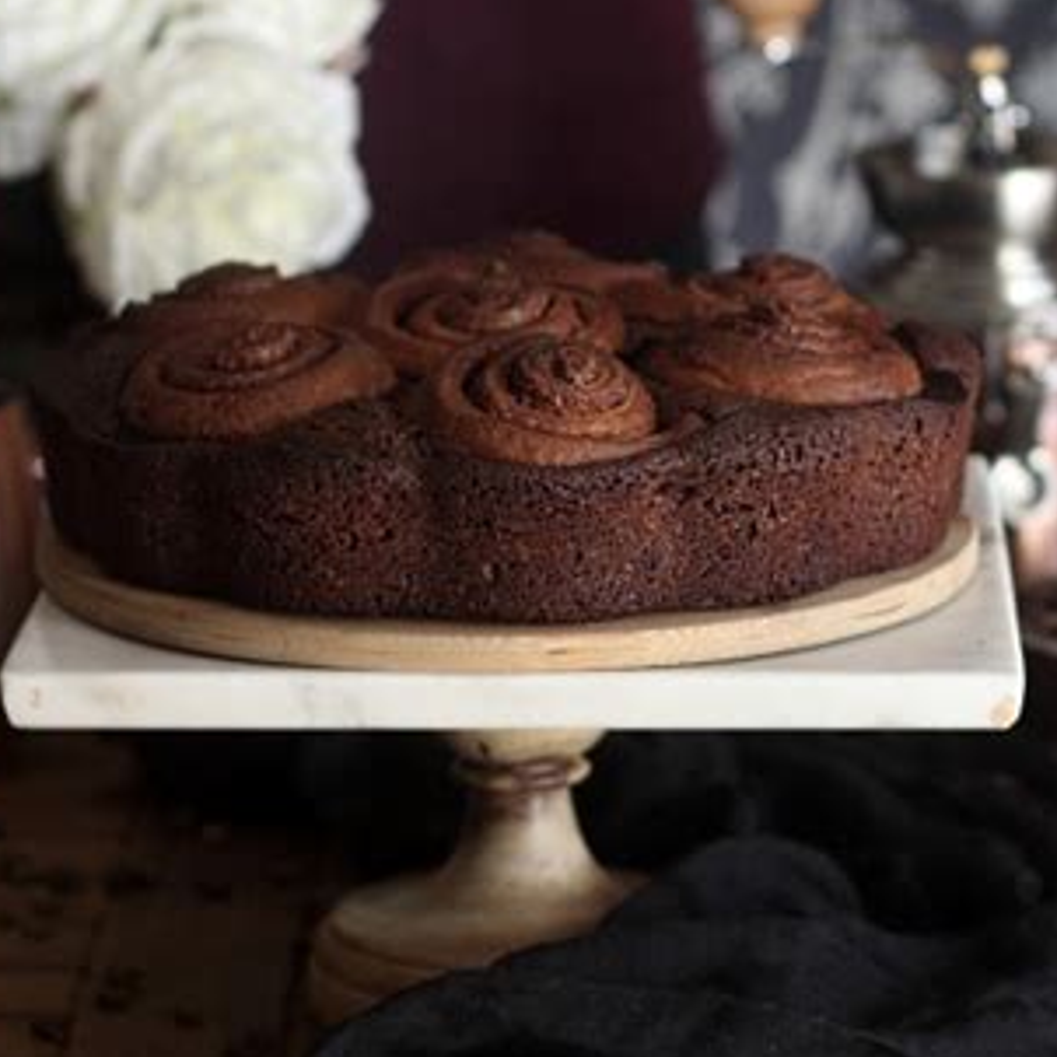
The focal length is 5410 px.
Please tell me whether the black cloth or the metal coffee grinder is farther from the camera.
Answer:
the metal coffee grinder
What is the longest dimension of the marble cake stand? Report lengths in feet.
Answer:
0.8 feet
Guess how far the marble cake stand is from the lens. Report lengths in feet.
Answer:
4.5 feet
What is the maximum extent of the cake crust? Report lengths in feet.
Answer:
0.8 feet
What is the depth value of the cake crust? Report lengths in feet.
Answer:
4.5 feet
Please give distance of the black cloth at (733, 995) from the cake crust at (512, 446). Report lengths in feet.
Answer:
0.5 feet
